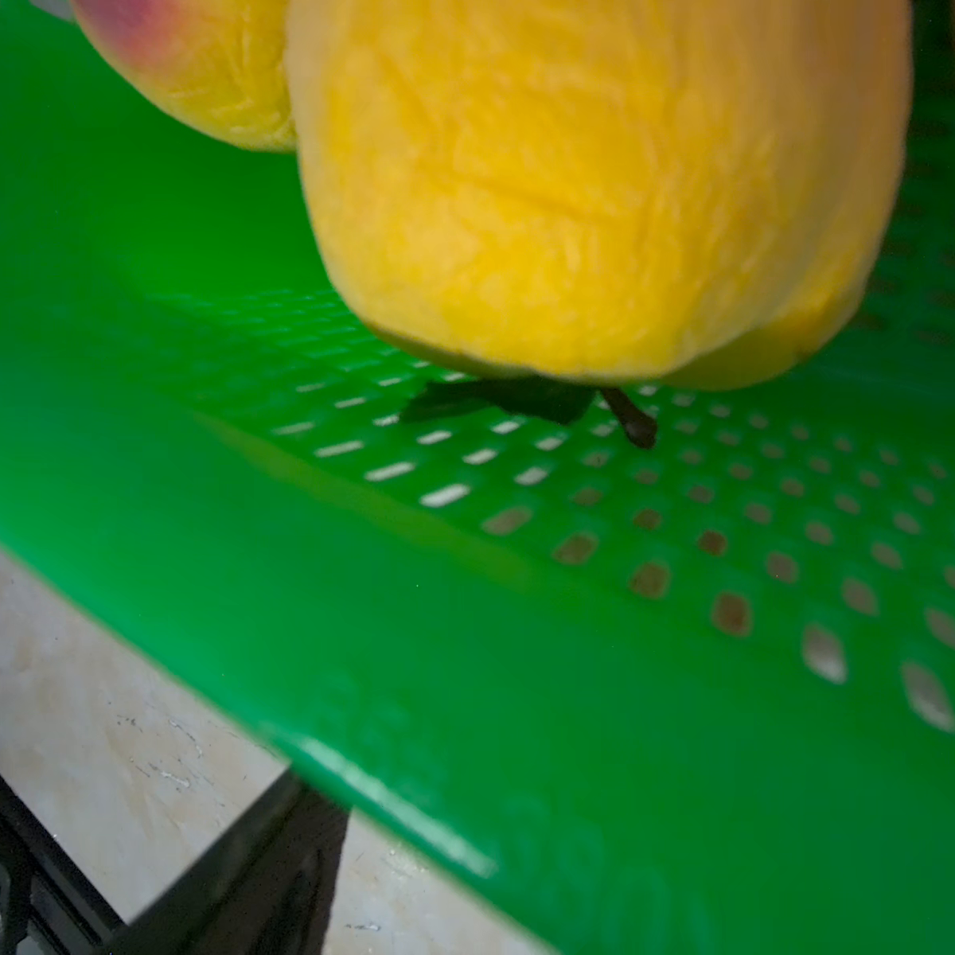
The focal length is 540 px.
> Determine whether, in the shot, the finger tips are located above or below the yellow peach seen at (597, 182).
The finger tips appear below the yellow peach seen at (597, 182) in the shot.
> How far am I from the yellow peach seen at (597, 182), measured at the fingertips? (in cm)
From the end effector fingertips to the yellow peach seen at (597, 182) it is 8.8 centimetres.
